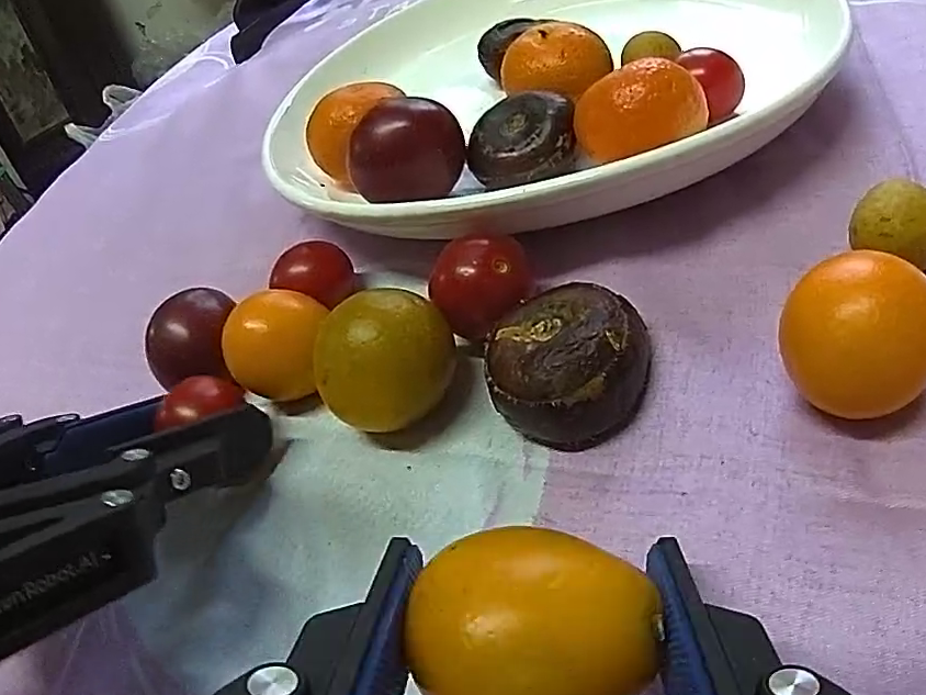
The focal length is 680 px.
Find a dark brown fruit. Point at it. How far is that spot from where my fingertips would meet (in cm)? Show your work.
Where the fingertips would meet: at (541, 571), depth ≈ 12.9 cm
Dark brown fruit: at (569, 362), depth ≈ 15.4 cm
Forward = object depth - fingertip depth = 15.4 - 12.9 = 2.5 cm
Right of the fingertips ≈ 0.7 cm
Down from the fingertips ≈ -4.2 cm
Distance = sqrt(forward^2 + right^2 + down^2) = sqrt(2.5^2 + 0.7^2 + (-4.2)^2) = 4.9 cm
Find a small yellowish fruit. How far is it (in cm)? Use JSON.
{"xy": [896, 224], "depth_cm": 15.5}
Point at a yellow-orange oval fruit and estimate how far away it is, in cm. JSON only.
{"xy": [532, 636], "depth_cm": 9.4}
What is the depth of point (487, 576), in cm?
10.0
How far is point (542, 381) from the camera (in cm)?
15.6
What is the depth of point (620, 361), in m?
0.155
